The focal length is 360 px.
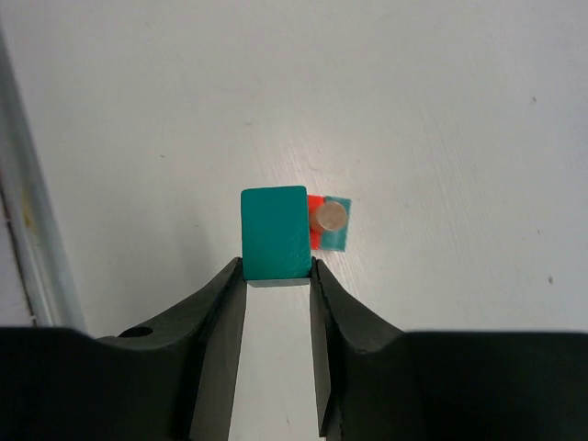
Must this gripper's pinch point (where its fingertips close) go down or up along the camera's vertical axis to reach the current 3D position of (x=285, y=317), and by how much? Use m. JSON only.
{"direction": "down", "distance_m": 0.075}

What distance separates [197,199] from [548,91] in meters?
0.416

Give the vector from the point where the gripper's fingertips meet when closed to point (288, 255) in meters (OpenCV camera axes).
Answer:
(0.004, -0.006, -0.016)

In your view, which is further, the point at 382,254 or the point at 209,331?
the point at 382,254

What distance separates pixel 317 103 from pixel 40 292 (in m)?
0.328

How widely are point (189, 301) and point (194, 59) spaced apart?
0.336 metres

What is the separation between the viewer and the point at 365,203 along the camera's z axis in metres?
0.378

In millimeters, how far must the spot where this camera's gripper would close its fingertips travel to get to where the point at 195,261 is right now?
224

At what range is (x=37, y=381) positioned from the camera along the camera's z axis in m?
0.031

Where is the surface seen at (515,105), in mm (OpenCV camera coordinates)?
(253, -138, 406)

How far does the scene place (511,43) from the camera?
1.344ft

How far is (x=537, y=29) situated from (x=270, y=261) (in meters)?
0.472

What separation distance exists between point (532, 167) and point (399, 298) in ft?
0.708

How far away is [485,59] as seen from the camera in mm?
405

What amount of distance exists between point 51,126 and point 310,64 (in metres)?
0.265

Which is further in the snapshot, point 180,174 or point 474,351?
point 180,174

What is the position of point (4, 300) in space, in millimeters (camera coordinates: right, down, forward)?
(-264, 68, 323)

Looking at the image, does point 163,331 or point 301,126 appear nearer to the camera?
point 163,331

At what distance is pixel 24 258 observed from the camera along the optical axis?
335 mm

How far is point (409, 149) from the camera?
387 millimetres

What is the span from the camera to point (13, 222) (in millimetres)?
335

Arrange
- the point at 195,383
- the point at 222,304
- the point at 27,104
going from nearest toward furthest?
1. the point at 195,383
2. the point at 222,304
3. the point at 27,104

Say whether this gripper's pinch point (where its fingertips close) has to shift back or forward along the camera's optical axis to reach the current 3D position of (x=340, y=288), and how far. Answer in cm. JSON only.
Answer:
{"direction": "back", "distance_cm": 4.1}

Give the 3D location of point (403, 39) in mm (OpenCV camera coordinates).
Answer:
(121, -205, 394)

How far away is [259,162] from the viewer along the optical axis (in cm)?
36.6

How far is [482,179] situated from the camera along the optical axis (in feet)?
1.298

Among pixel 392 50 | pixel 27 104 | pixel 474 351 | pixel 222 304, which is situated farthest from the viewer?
pixel 392 50
